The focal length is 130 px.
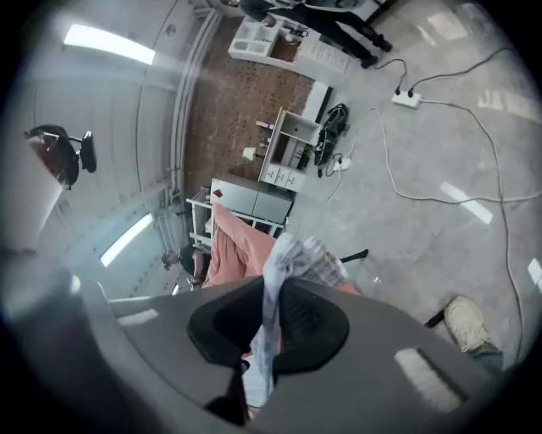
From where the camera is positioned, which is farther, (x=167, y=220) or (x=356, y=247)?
(x=167, y=220)

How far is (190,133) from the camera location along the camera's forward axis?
6.915 feet

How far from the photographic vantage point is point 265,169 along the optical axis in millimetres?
1980

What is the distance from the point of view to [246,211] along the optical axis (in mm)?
2321

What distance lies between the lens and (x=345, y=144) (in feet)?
3.539

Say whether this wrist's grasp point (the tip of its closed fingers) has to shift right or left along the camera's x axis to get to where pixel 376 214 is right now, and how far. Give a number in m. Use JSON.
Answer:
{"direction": "right", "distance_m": 0.589}

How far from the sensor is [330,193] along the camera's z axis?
3.817 ft

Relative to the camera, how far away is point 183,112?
170.4 cm

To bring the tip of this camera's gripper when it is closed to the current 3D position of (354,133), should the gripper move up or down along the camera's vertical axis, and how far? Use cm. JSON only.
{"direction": "up", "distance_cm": 76.7}

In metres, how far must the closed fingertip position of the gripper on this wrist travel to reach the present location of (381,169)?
0.902

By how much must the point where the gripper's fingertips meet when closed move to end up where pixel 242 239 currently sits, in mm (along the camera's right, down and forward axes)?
(-91, 34, 267)

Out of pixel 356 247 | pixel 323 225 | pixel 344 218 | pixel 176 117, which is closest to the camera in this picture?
pixel 356 247

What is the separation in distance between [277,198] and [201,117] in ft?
7.342

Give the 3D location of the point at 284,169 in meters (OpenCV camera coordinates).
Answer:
(0.150, -0.661, 1.989)

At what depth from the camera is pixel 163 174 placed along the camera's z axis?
7.355 ft

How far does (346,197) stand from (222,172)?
2.459 m

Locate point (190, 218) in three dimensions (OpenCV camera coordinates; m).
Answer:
(-2.281, 0.202, 3.030)

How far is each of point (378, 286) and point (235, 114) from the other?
2944 millimetres

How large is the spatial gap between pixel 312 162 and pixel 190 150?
98.32 inches

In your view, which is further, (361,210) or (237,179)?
(237,179)

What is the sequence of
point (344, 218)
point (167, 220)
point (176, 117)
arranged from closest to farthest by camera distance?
point (344, 218) < point (176, 117) < point (167, 220)

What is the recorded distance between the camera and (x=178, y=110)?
1.594 m

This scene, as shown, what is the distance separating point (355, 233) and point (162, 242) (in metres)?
3.905

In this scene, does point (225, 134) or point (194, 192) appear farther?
point (194, 192)

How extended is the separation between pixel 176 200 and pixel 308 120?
3191 millimetres

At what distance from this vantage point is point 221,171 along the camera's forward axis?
2541 millimetres

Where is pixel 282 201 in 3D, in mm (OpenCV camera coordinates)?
(134, -168, 2226)
